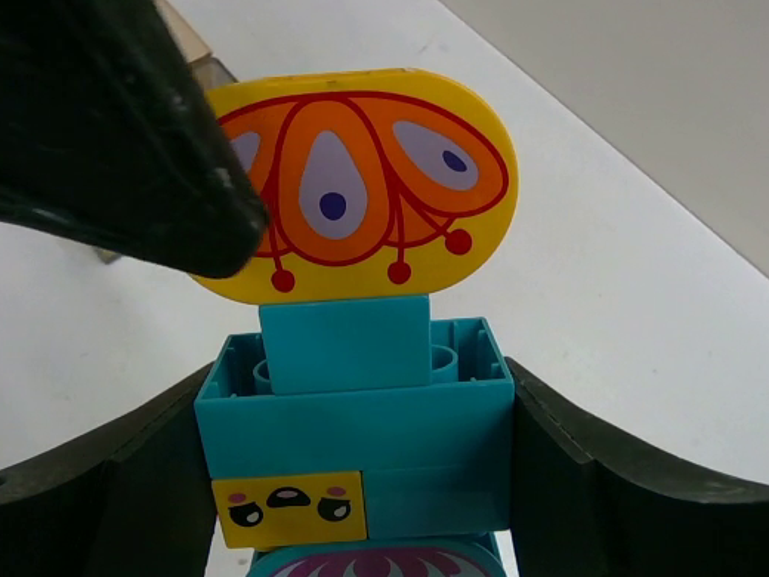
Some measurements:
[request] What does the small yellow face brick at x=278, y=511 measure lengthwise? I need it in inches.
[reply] ~1.2 inches
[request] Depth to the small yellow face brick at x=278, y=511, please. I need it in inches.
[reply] ~4.8 inches
